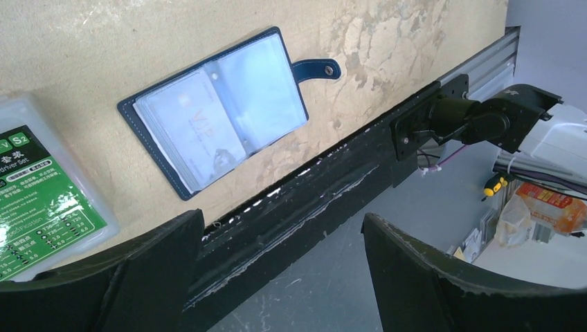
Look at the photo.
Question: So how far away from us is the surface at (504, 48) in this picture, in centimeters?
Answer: It's roughly 57.2cm from the lens.

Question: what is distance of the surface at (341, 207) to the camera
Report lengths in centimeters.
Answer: Close to 41.5cm.

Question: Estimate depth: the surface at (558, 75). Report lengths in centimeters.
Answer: Approximately 56.3cm.

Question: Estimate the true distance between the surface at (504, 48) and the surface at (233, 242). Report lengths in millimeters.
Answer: Around 619mm, point to point.

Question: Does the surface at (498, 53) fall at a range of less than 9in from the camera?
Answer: No

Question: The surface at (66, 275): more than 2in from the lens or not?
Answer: Yes

